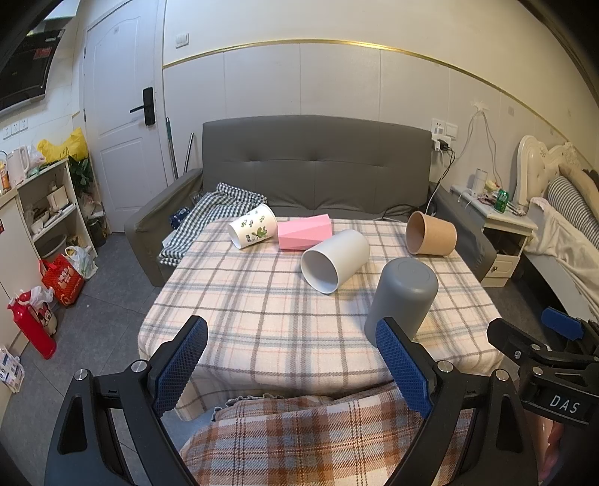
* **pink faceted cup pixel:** (303, 233)
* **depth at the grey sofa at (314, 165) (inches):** 39.5
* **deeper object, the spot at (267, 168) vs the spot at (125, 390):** spot at (267, 168)
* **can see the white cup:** Y.
